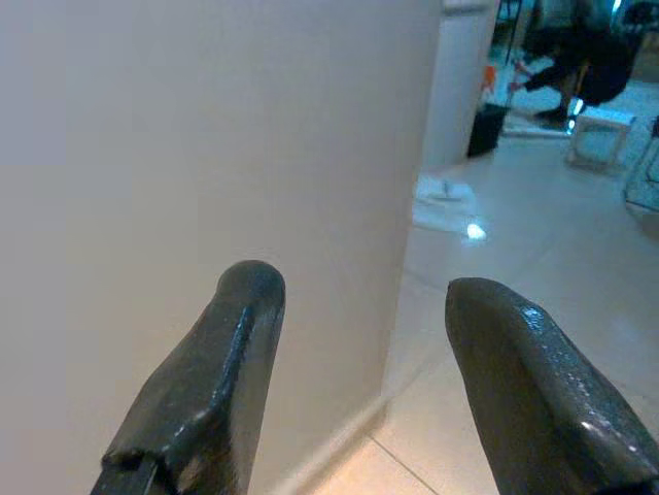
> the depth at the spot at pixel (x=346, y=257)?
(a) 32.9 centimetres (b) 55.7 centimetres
(b)
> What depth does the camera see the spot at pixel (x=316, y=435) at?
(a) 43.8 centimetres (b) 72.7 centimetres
(b)
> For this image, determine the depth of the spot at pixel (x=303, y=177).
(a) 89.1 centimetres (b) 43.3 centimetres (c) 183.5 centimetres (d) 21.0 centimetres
(b)
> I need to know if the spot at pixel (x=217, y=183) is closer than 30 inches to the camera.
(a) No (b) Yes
(b)
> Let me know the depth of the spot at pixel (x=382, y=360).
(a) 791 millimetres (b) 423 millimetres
(a)
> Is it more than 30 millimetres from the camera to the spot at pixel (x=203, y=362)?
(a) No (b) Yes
(b)
